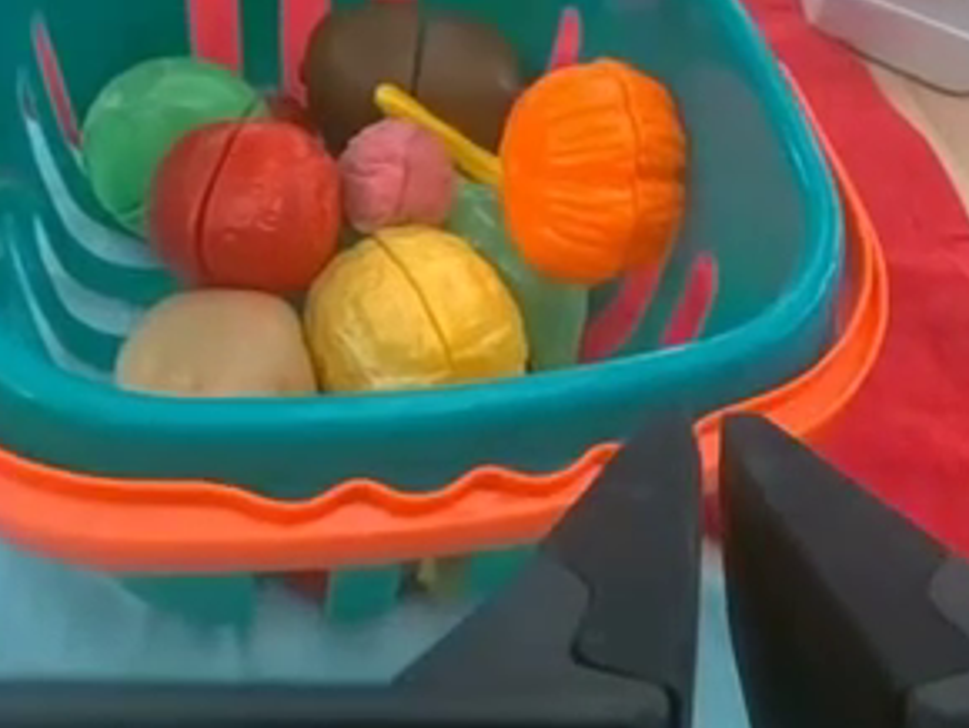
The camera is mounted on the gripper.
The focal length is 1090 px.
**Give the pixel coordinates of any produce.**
(405, 171)

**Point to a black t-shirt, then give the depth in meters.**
I can't see the black t-shirt here.

